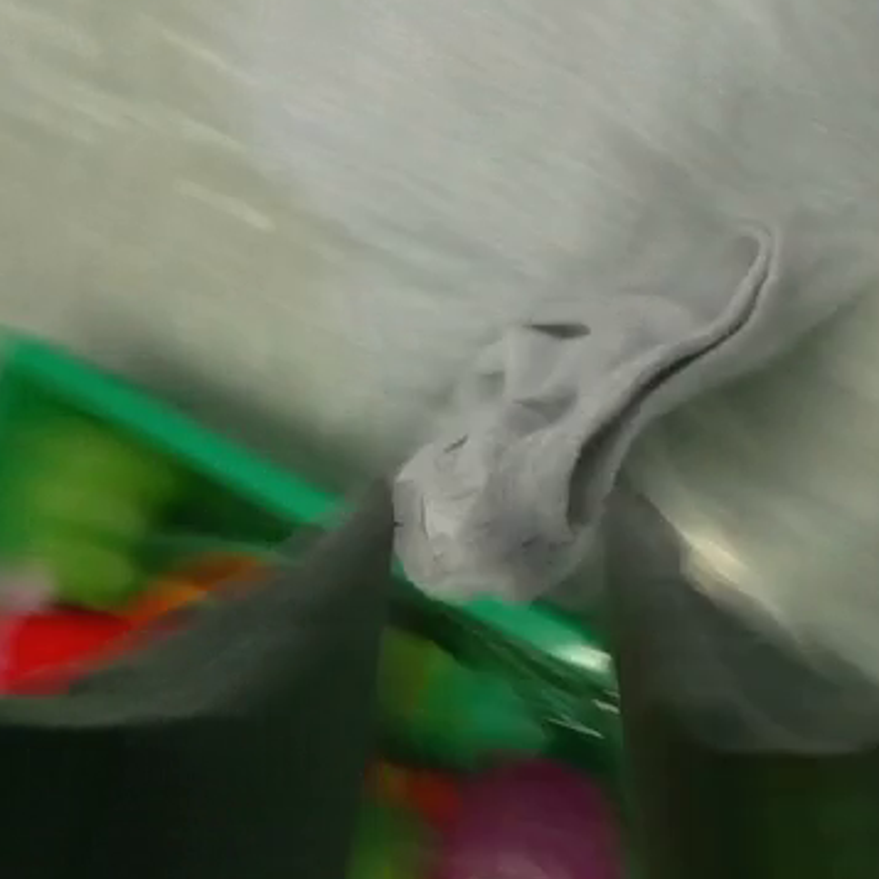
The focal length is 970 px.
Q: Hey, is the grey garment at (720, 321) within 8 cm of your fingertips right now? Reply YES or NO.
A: NO
